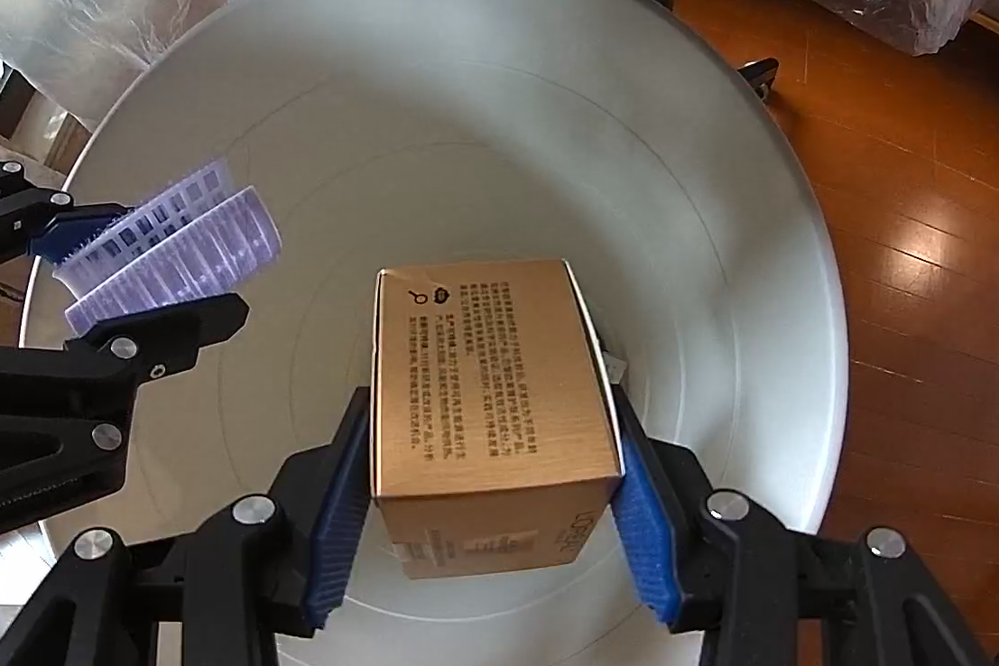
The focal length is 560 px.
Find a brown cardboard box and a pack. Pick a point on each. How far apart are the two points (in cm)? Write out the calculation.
Brown cardboard box: pixel (492, 377), depth ≈ 10.5 cm
Pack: pixel (176, 251), depth ≈ 13.6 cm
Difference in the image plane ≈ 9.1 cm
Depth difference = 13.6 - 10.5 = 3.1 cm
Total distance = √(difference in the image plane² + depth difference²) = √(9.1² + 3.1²) = 9.6 cm
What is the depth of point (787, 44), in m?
0.929
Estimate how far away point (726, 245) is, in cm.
15.8
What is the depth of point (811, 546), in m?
0.070
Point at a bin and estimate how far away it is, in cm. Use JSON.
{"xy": [483, 88], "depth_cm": 20.8}
